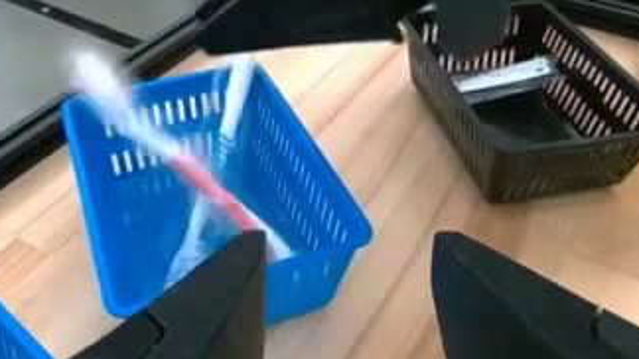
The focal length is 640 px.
The side of the gripper that the blue bin at column 279, row 176 is on is the left.
To reach the black bin at column 563, row 117, the hand has to go right.
The gripper's remaining advance to be level with the blue bin at column 279, row 176 is 226 millimeters.
The distance from the camera to the black bin at column 563, row 117 is 428 millimeters.
